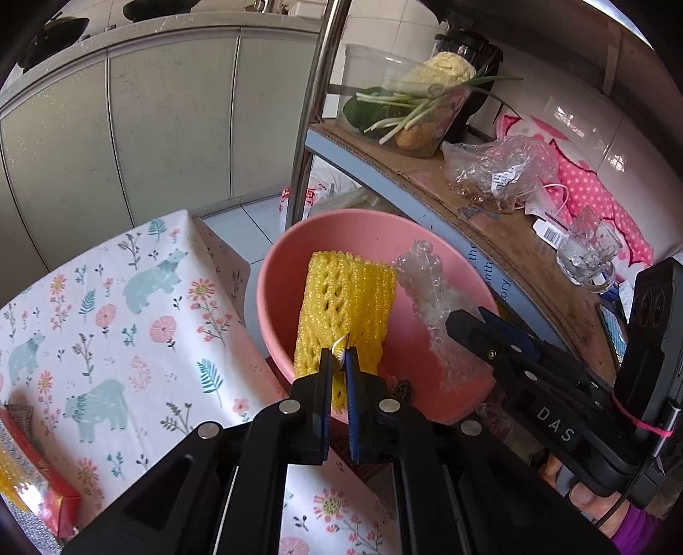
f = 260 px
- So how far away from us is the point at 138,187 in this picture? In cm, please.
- About 61.7 cm.
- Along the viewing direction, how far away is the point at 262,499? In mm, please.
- About 42 mm.
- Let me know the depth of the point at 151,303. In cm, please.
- About 16.6 cm.
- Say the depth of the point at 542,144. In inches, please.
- About 8.1 in.
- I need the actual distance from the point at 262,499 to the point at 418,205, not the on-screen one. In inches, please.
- About 13.2 in.
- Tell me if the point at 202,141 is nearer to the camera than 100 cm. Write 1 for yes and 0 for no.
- 1
